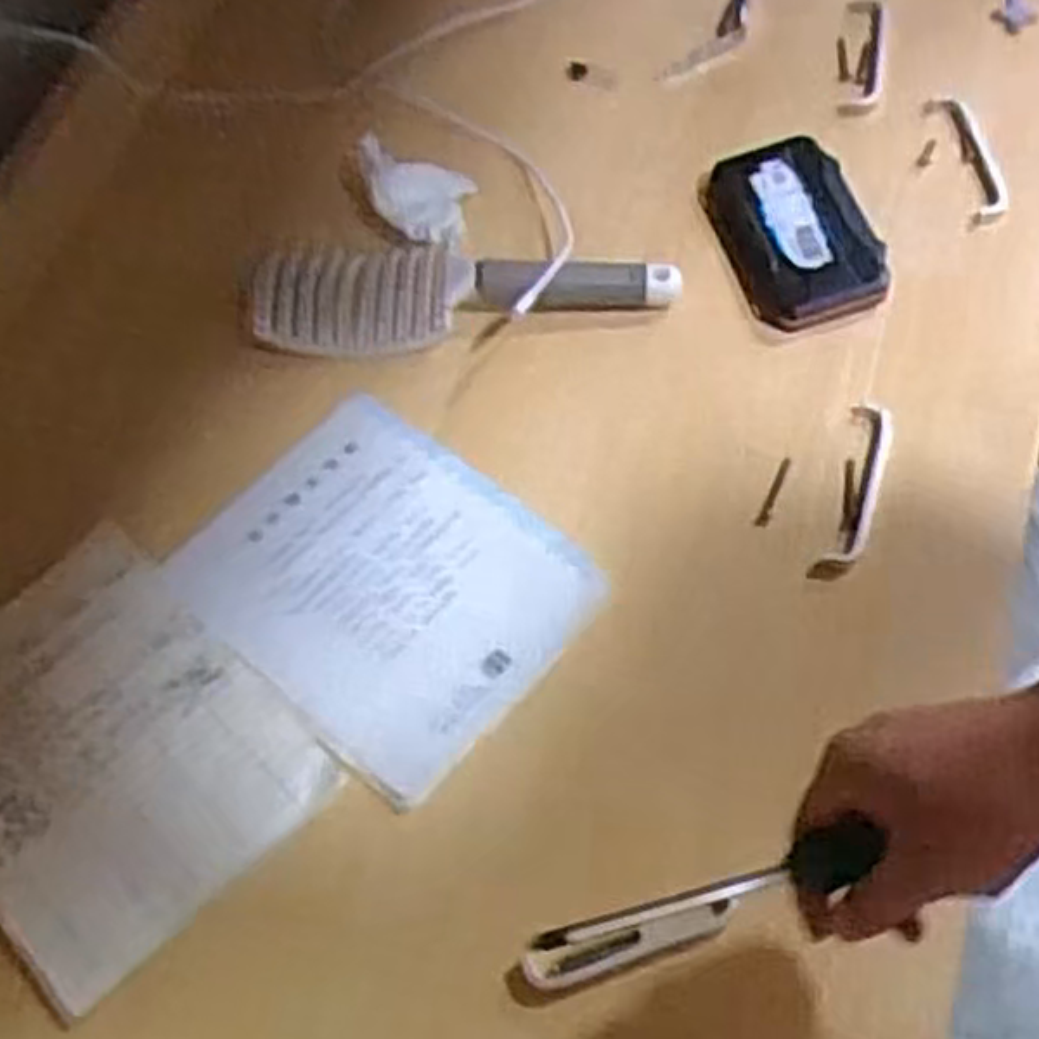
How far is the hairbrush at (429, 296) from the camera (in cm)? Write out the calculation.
Edges: (244, 294), (673, 301)
Real size across the view: about 24.3 cm
Size in the image = sqrt((673 - 244)^2 + (301 - 294)^2) = 429 px
Focal length: about 1300 px
Distance from the camera = focal length * real size / size in the image = 1300 * 24.3 / 429 = 73.6 cm
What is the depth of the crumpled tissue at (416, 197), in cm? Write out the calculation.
Edges: (358, 140), (475, 194)
Real size across the view: about 7.6 cm
Size in the image = sqrt((475 - 358)^2 + (194 - 140)^2) = 129 px
Distance from the camera = focal length * real size / size in the image = 1300 * 7.6 / 129 = 76.6 cm
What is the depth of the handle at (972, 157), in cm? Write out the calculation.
Edges: (941, 97), (996, 220)
Real size across the view: about 8.1 cm
Size in the image = sqrt((996 - 941)^2 + (220 - 97)^2) = 135 px
Distance from the camera = focal length * real size / size in the image = 1300 * 8.1 / 135 = 78.0 cm
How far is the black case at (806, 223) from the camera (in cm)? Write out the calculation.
Edges: (757, 148), (838, 319)
Real size across the view: about 11.0 cm
Size in the image = sqrt((838 - 757)^2 + (319 - 148)^2) = 189 px
Distance from the camera = focal length * real size / size in the image = 1300 * 11.0 / 189 = 75.7 cm
